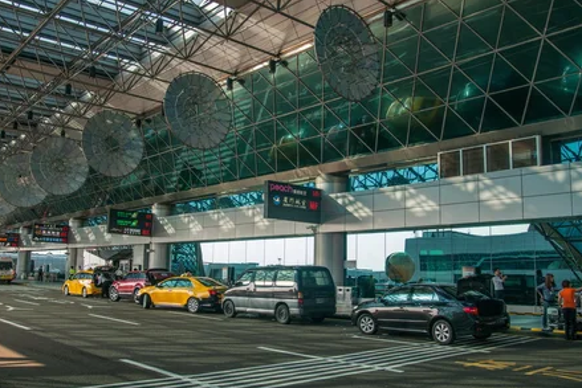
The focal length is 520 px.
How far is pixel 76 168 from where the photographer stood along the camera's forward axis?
1477 inches

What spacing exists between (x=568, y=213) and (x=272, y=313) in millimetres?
11433

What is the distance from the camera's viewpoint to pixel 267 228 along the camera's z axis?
31.4 m

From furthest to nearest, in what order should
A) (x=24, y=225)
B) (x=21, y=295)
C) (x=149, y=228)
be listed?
(x=24, y=225) > (x=149, y=228) > (x=21, y=295)

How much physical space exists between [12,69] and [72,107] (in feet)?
27.6

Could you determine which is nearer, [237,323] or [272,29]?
[237,323]

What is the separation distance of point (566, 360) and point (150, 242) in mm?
34198

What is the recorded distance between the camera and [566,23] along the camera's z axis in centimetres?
2025

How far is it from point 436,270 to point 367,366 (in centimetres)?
2120

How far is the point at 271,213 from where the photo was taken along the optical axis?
2461cm

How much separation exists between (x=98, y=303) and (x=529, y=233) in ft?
72.9

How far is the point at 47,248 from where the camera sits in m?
62.2

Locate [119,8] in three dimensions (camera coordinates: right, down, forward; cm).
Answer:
(-865, -938, 2606)

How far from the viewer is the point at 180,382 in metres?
8.15

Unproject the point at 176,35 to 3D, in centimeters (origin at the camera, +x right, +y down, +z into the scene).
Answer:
(-649, -903, 2943)

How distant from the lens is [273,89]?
3036 cm

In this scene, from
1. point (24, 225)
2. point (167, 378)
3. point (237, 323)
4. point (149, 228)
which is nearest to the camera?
point (167, 378)

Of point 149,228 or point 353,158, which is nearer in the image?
point 353,158

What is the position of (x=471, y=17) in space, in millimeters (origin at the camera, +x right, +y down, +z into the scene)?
(7574, -7426, 22446)

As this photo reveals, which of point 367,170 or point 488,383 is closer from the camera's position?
point 488,383

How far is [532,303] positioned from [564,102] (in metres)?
11.1

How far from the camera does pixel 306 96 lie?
2870 centimetres

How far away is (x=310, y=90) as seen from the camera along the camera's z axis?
92.7ft
